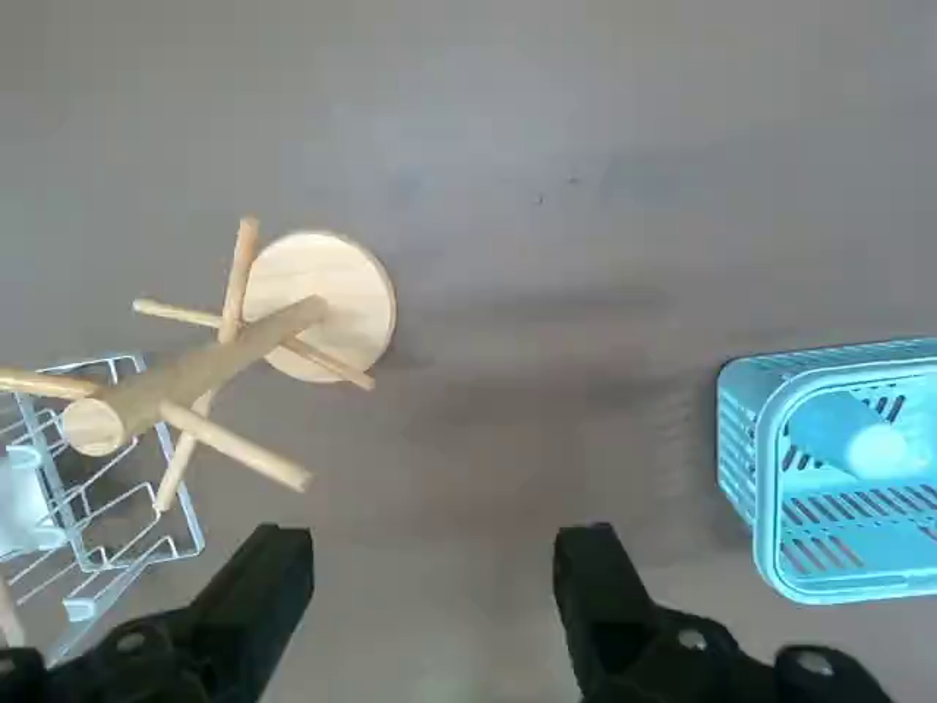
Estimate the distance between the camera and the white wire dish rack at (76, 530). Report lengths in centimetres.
60.0 centimetres
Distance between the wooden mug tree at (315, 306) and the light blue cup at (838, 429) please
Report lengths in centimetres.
50.1 centimetres
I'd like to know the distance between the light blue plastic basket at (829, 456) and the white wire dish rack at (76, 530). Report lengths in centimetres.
77.2 centimetres
